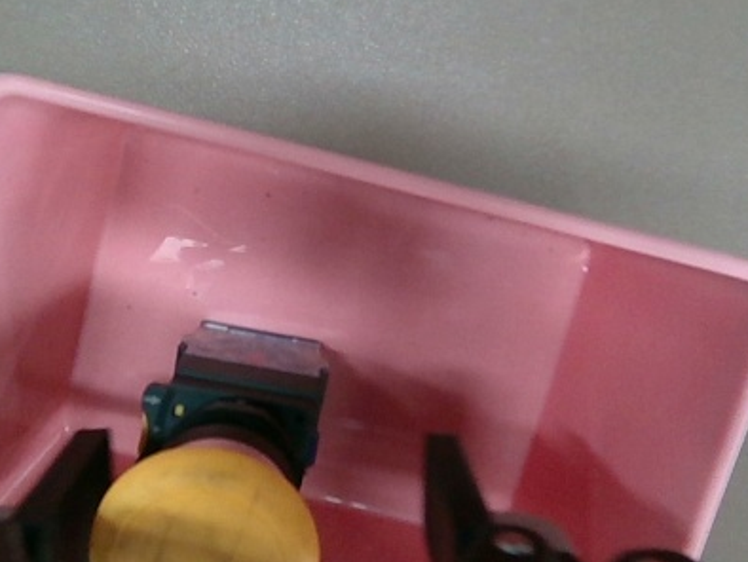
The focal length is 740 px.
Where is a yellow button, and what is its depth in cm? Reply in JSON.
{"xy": [205, 553], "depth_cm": 11.9}
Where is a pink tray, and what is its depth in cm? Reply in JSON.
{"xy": [593, 357], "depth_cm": 18.1}
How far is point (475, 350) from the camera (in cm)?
19.8
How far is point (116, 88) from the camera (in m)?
0.19
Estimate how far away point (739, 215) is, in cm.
19.4
